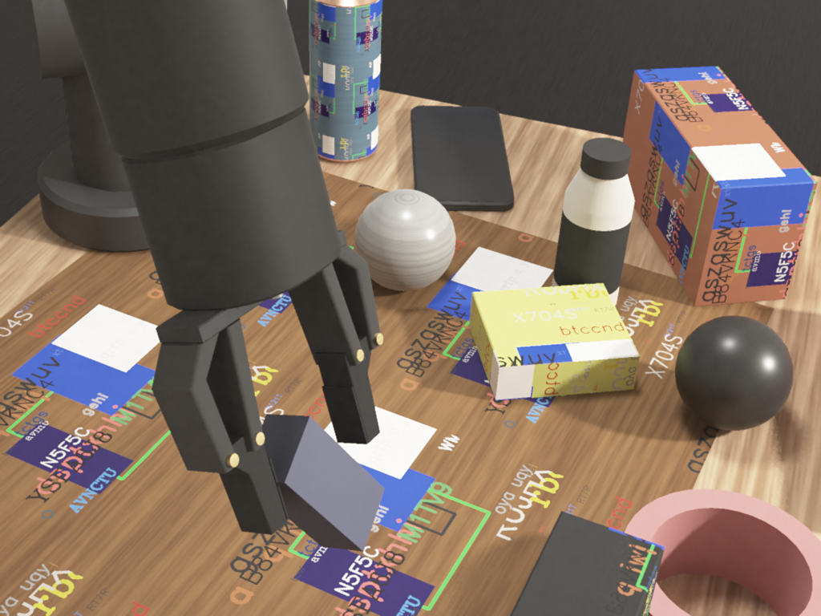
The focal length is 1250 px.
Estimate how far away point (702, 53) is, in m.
2.588
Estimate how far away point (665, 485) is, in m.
0.693
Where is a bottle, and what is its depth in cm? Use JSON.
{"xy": [596, 218], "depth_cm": 77.2}
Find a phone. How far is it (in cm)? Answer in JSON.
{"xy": [461, 157], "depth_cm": 95.9}
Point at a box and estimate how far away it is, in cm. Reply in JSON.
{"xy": [715, 186], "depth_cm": 78.3}
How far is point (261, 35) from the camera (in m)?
0.398
